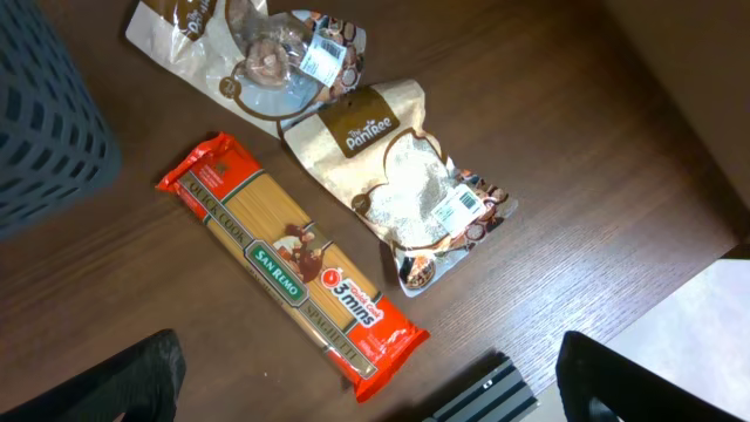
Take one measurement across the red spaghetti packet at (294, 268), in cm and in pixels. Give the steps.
True size ~ 31.1 cm
Edges: (185, 159), (397, 370)
Size in the image = sqrt((397 - 185)**2 + (370 - 159)**2) = 299 px
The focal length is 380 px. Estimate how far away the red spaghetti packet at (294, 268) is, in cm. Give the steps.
Distance from the camera = focal length * true size / size in the image = 380 * 31.1 / 299 = 39.5 cm
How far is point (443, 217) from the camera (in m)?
0.412
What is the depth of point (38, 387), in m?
0.386
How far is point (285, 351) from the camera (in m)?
0.408
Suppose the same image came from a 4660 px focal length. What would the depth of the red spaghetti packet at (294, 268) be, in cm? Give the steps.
Distance from the camera = focal length * true size / size in the image = 4660 * 31.1 / 299 = 484.7 cm
